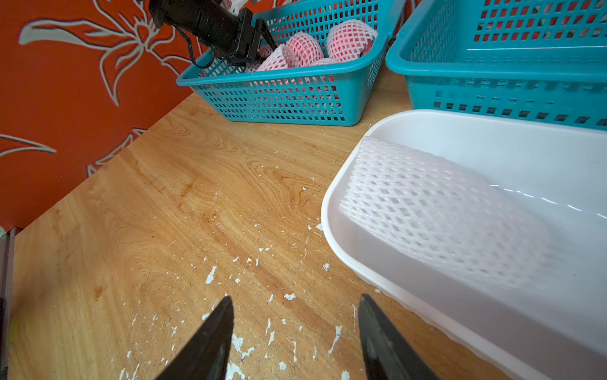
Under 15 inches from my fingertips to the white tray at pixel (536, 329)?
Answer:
yes
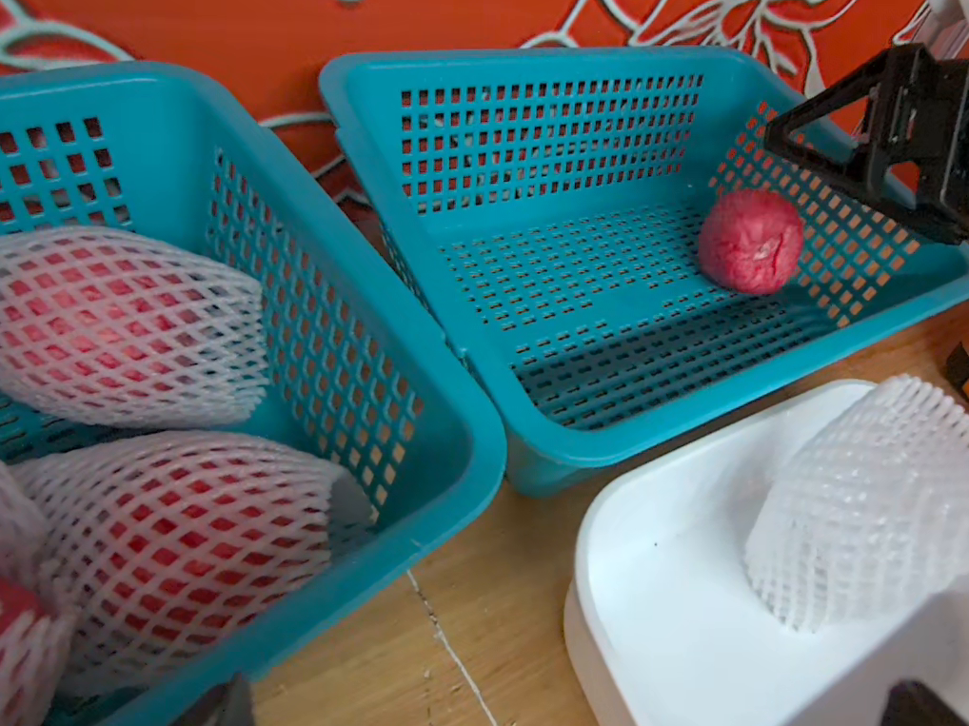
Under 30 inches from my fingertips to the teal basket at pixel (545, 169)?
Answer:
yes
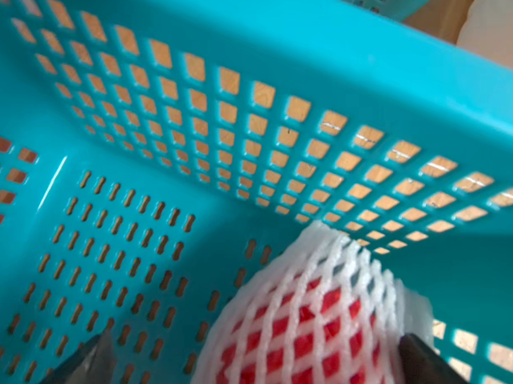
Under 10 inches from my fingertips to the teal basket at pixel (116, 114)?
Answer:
yes
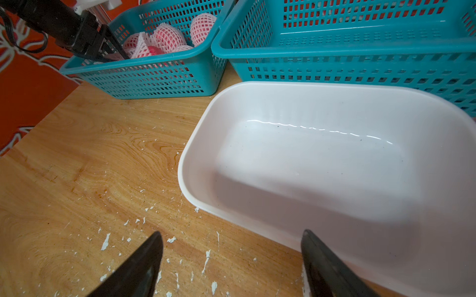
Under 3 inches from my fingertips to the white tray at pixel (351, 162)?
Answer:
no
